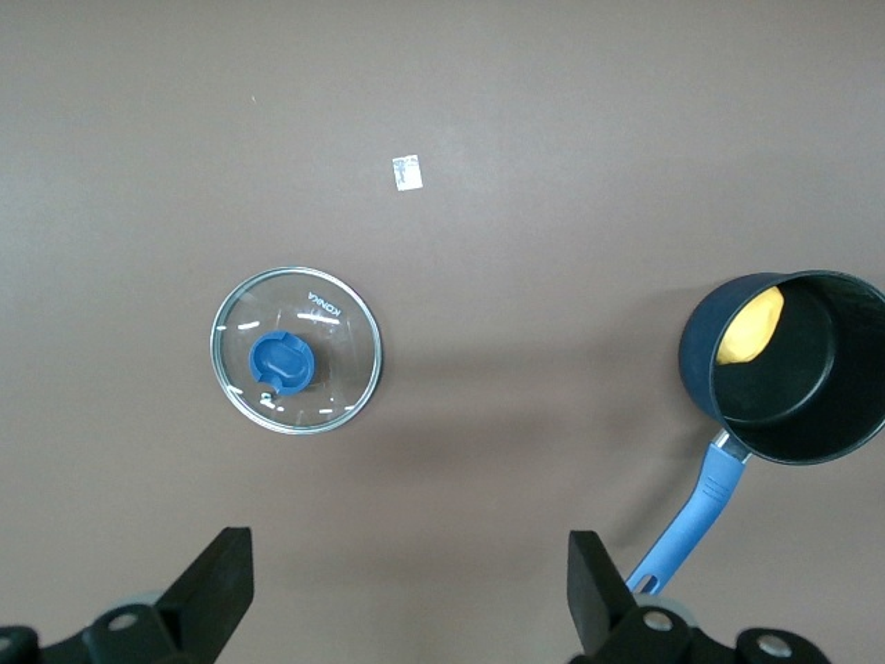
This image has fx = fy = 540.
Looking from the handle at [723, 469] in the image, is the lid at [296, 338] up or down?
up
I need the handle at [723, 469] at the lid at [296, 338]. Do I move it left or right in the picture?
left
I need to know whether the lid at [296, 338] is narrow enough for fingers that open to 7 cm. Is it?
No
